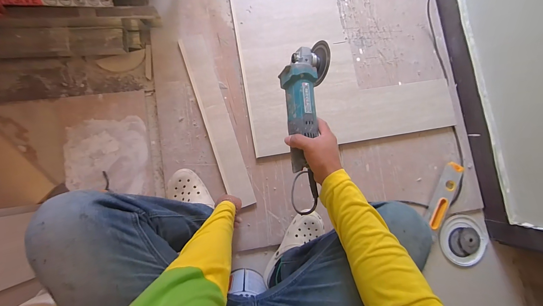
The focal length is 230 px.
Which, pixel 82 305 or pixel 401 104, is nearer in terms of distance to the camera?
pixel 82 305

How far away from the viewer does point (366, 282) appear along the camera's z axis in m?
0.34

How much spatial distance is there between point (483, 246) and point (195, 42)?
123.3 centimetres

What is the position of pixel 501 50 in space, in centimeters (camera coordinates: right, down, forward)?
(75.5, -33.5, 74.8)

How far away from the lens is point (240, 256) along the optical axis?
739 mm

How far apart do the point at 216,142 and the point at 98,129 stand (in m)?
0.38

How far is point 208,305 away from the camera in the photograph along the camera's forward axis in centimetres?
28.9

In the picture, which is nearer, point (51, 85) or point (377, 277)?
point (377, 277)

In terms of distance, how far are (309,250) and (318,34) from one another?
71.6 cm

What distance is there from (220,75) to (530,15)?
36.50 inches

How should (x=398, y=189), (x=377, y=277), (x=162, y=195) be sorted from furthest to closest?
(x=398, y=189) → (x=162, y=195) → (x=377, y=277)

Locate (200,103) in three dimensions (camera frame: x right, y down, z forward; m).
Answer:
(-0.235, -0.163, 0.756)

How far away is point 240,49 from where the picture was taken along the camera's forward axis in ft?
2.60

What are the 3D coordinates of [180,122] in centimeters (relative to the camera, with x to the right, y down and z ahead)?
(-30.0, -10.1, 75.2)

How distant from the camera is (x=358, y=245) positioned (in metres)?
0.36

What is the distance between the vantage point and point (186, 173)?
0.70 metres

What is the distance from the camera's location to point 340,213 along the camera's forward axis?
38.3 centimetres

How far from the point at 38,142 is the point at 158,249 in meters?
0.69

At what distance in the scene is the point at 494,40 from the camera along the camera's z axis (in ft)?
2.54

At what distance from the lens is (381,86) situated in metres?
0.81

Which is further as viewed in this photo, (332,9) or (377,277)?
(332,9)

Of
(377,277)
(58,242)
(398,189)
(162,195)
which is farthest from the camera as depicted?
(398,189)

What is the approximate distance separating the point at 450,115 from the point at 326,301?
2.720ft
